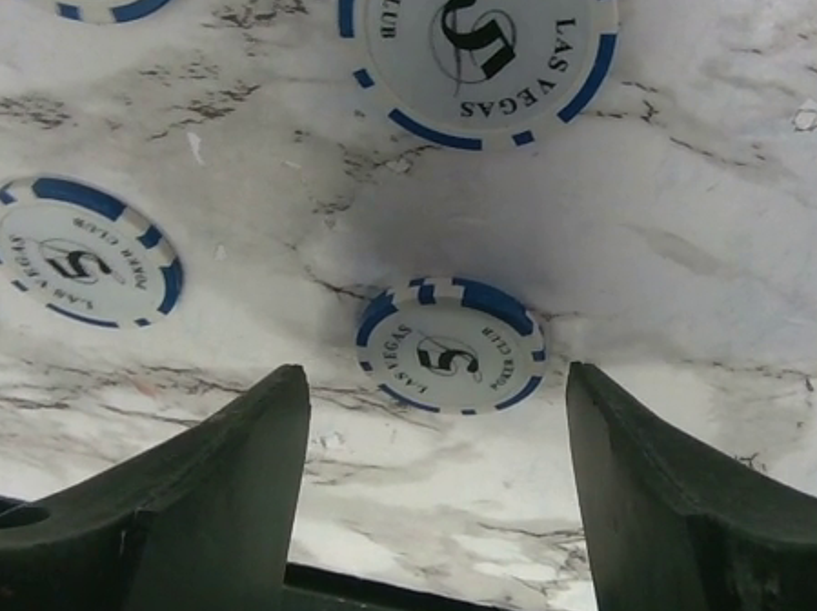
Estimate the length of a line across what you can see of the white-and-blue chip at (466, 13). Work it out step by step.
Real span ≈ 4.0 cm
Edges: (339, 13), (617, 13)
Span in the image = 617 − 339 = 278 px
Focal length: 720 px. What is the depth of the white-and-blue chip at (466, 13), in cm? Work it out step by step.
Depth = focal length × real span ÷ span in the image = 720 × 4.0 ÷ 278 = 10.4 cm
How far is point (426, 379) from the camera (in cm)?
16.1
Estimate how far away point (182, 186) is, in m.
0.132
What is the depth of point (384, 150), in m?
0.122
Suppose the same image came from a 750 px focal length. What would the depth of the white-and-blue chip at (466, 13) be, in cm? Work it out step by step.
Depth = focal length × real span ÷ span in the image = 750 × 4.0 ÷ 278 = 10.8 cm
